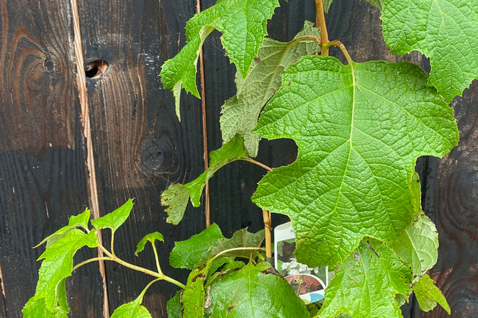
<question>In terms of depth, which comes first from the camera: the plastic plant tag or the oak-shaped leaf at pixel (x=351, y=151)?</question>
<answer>The oak-shaped leaf</answer>
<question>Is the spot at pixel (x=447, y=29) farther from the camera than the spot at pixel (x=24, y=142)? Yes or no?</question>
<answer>No</answer>
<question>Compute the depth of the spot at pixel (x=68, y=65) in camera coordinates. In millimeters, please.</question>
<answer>954 mm</answer>
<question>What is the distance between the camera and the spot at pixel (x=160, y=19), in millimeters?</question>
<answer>930 mm</answer>
